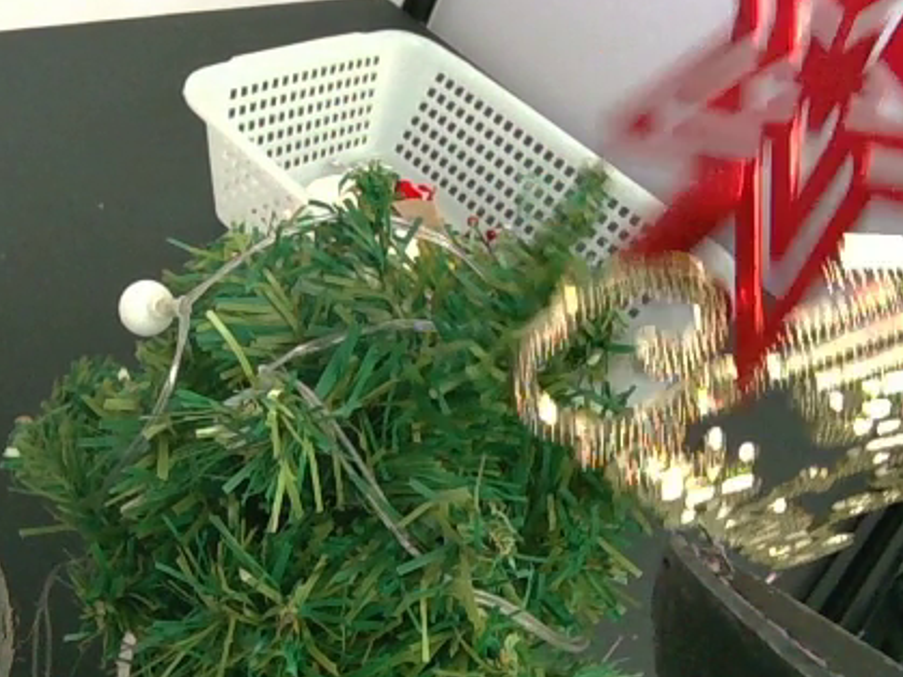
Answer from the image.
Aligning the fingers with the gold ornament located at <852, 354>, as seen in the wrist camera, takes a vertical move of 0.004 m up.
